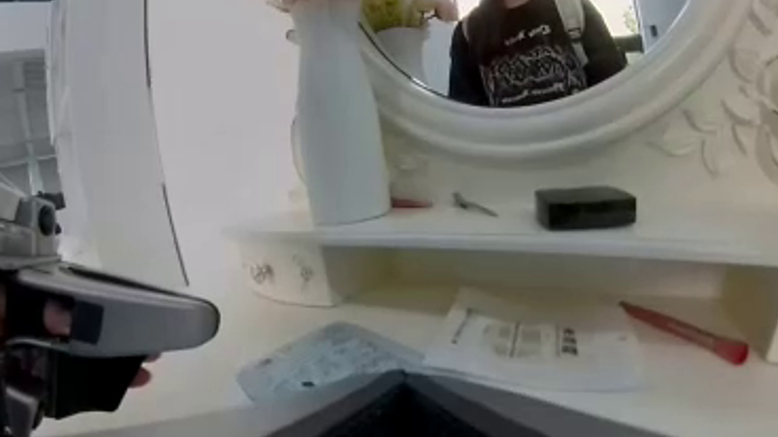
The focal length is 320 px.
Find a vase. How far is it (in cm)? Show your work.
Pixel: (336, 105)
Opposite edges: (297, 115), (375, 105)
Span in pixels = sqrt((375 - 297)^2 + (115 - 105)^2) = 79 px
Real span ≈ 7.9 cm
Distance = focal length * real span / span in pixels = 320 * 7.9 / 79 = 32.0 cm
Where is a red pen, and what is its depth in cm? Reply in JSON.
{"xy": [670, 323], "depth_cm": 20.8}
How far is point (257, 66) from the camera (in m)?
0.47
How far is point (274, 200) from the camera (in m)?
0.52
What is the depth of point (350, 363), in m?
0.23
